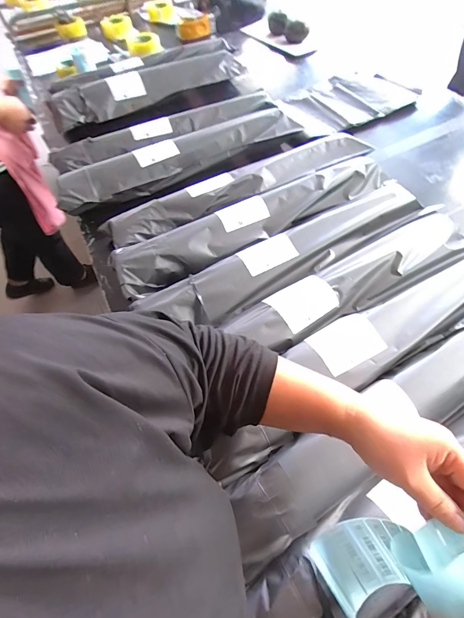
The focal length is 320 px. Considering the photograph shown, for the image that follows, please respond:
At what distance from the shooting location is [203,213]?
0.726m

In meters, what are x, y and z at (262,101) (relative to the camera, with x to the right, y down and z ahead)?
(0.087, -0.601, 0.938)

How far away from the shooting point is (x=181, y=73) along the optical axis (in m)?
1.041

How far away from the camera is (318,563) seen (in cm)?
34.9

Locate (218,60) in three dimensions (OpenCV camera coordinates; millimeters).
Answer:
(-43, -827, 1076)

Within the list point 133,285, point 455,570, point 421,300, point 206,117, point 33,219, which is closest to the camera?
point 455,570

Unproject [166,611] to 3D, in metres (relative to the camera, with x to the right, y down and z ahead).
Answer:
(-0.041, 0.191, 0.204)

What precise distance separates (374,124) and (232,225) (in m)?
0.668

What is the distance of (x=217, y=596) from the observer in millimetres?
245

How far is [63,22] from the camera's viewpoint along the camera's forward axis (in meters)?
1.170

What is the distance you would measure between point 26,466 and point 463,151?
1.185 meters

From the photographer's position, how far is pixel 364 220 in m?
0.676

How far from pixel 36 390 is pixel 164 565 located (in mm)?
143

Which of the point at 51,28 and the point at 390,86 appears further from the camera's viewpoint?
the point at 51,28

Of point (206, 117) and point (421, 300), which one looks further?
point (206, 117)

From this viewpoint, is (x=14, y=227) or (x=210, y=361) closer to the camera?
(x=210, y=361)

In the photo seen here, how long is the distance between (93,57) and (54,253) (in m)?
0.759

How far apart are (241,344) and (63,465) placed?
0.778ft

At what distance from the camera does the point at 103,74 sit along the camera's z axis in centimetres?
100.3

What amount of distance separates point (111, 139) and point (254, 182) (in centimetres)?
40.8

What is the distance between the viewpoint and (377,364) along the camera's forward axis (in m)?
0.493

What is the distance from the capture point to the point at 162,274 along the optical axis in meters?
0.648

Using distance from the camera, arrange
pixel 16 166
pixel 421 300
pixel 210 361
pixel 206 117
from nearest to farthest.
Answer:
pixel 210 361 < pixel 421 300 < pixel 206 117 < pixel 16 166
